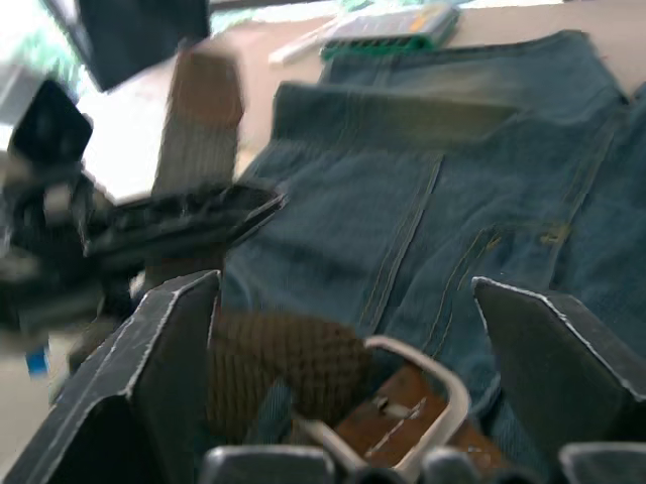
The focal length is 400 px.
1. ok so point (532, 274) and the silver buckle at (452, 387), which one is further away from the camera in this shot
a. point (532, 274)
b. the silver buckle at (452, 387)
a.
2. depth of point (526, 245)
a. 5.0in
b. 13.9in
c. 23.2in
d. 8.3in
d.
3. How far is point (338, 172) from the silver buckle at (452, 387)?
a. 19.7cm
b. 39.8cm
a.
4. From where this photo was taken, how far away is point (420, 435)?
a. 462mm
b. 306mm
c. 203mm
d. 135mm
d.
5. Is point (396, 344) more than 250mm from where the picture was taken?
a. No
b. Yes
a.
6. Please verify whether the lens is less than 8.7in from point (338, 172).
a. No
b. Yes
a.
